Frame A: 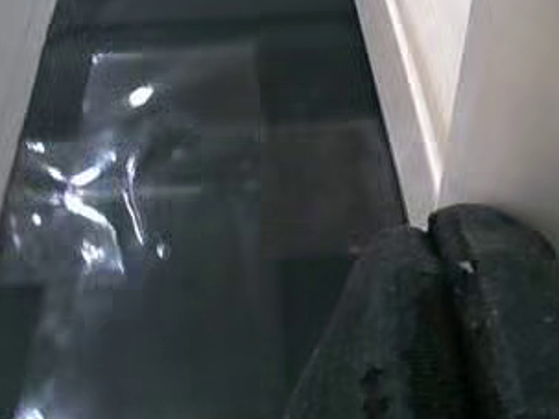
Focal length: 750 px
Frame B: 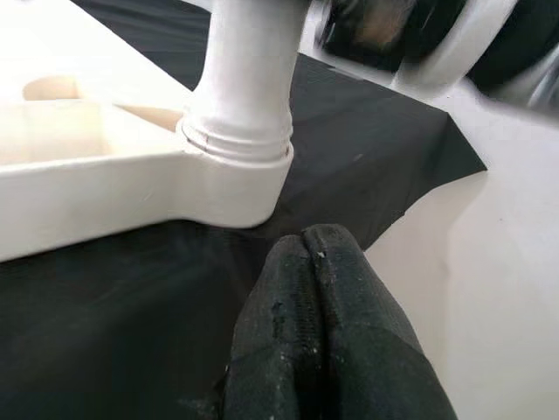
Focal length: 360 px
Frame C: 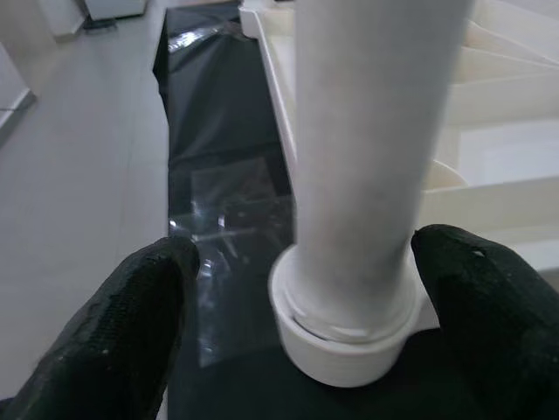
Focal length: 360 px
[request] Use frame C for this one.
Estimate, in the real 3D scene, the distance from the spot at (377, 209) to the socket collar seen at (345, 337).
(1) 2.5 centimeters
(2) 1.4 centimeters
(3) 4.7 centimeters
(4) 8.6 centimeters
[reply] (3) 4.7 centimeters
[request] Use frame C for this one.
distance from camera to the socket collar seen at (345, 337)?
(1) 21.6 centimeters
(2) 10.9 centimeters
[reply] (2) 10.9 centimeters
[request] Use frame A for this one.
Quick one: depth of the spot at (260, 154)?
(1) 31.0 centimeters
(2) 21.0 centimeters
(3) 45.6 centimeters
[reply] (2) 21.0 centimeters
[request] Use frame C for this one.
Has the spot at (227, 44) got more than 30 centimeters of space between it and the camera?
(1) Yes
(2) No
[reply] (1) Yes
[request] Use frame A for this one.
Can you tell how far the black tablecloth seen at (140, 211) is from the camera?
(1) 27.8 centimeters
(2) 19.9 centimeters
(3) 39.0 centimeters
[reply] (2) 19.9 centimeters
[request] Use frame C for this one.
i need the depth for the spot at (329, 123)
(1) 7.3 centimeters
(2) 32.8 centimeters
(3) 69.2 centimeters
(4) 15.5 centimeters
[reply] (1) 7.3 centimeters
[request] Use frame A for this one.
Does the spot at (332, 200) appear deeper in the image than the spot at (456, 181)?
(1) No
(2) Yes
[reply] (2) Yes
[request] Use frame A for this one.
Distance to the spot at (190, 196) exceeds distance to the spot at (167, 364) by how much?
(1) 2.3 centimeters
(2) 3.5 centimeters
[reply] (2) 3.5 centimeters
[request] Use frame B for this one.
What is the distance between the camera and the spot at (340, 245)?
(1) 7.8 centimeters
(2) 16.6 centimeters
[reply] (1) 7.8 centimeters
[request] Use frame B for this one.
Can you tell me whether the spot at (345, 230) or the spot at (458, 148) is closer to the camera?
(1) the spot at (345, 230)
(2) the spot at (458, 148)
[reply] (1) the spot at (345, 230)
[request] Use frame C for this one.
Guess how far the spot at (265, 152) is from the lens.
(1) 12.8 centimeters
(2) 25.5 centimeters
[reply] (2) 25.5 centimeters
